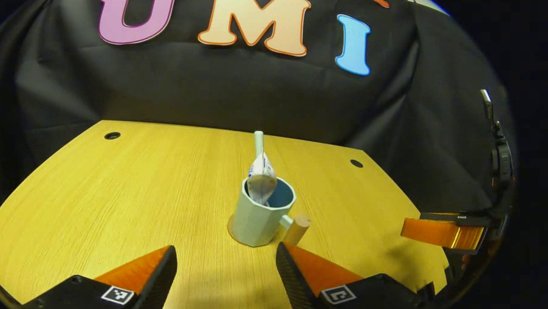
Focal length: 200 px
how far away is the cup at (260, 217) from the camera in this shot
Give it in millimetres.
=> 234 mm
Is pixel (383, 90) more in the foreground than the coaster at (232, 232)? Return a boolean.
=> false
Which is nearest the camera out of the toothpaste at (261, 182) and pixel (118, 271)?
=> pixel (118, 271)
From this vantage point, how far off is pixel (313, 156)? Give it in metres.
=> 0.639 m
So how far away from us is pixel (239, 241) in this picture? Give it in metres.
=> 0.268 m
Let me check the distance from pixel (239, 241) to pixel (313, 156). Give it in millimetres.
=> 437 mm
